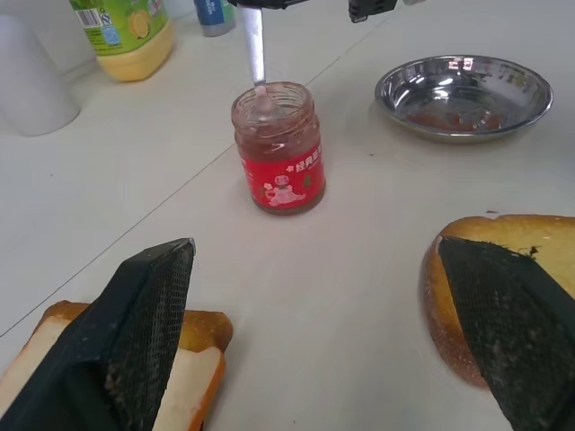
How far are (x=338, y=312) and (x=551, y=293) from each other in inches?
5.98

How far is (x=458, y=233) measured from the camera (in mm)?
207

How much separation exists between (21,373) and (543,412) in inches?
8.74

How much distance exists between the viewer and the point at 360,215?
0.259 metres

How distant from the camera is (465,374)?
0.165 metres

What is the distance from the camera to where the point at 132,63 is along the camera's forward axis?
0.471 m

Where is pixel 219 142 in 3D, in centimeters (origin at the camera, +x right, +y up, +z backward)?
(-6.5, 7.4, -35.6)

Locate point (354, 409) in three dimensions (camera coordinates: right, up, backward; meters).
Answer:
(0.033, -0.093, -0.171)

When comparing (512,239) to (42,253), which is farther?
(42,253)

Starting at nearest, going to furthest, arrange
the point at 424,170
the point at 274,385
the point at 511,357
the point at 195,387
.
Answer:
the point at 511,357
the point at 195,387
the point at 274,385
the point at 424,170

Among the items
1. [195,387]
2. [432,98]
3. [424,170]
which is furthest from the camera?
[432,98]

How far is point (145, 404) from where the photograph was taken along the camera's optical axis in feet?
0.227

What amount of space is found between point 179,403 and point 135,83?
0.456 m

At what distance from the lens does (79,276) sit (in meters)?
0.260

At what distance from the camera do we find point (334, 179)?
11.48 inches

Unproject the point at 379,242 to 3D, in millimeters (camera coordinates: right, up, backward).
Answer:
(63, -17, -239)

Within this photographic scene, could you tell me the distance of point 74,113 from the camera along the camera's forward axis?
1.419ft

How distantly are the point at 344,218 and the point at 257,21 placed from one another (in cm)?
14.0

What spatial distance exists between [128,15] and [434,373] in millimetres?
501

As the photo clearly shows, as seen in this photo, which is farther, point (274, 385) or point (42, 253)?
point (42, 253)

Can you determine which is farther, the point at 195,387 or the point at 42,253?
the point at 42,253

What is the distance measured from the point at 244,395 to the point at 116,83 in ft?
1.560

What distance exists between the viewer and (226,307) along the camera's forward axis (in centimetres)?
22.3
